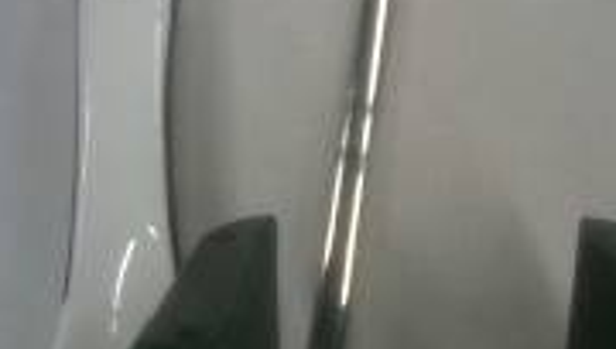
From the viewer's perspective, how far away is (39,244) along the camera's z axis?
127 millimetres

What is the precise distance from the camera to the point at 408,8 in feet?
0.406

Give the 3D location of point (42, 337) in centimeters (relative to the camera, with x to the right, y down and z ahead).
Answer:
(-4.4, 2.7, 12.6)

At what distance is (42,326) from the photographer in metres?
0.126

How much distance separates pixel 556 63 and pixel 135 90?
6.7 centimetres

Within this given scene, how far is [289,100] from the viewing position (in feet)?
0.409

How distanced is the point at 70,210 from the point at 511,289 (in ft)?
0.244

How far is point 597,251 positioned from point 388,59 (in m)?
0.052

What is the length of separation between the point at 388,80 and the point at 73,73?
0.173 feet

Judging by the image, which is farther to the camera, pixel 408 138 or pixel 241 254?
pixel 408 138

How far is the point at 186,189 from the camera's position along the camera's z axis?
0.125 meters

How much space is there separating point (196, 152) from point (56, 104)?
0.083 feet

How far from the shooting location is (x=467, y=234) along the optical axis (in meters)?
0.120

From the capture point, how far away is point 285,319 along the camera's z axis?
12.2 centimetres

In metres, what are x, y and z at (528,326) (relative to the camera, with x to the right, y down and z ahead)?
(0.036, 0.025, 0.118)

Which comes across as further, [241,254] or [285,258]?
[285,258]

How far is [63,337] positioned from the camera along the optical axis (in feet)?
0.374

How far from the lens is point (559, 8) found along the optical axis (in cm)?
12.1

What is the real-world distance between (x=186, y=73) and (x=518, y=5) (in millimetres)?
56

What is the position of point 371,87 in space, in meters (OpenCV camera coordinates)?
(0.011, -0.014, 0.123)
